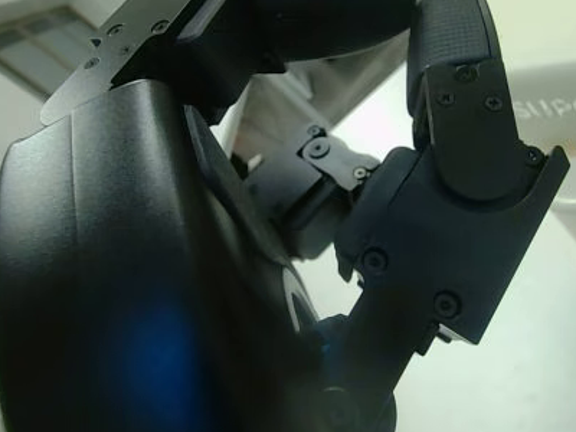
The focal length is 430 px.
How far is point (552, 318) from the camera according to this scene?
0.804 feet

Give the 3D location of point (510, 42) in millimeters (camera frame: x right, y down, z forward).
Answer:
(76, -59, 139)

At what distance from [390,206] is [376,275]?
0.01 metres

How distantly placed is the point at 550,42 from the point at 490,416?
0.691 feet

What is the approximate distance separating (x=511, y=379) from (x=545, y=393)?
2.1cm

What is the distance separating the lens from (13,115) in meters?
2.59

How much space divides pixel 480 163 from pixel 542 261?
243 millimetres

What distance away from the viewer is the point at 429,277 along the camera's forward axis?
0.07 metres

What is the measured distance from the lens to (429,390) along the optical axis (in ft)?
0.94

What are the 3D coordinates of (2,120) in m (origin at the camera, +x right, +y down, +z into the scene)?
(-1.614, -0.546, 2.512)

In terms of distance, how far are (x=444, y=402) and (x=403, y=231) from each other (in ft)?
0.81

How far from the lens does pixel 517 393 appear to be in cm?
23.9

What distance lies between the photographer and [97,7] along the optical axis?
162.56 inches

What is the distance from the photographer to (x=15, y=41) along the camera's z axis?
3.42 metres

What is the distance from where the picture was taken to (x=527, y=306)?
0.26 metres

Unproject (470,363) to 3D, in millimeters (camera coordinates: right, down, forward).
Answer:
(118, 95, 273)

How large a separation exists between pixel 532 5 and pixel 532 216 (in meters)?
0.11

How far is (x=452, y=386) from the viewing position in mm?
274
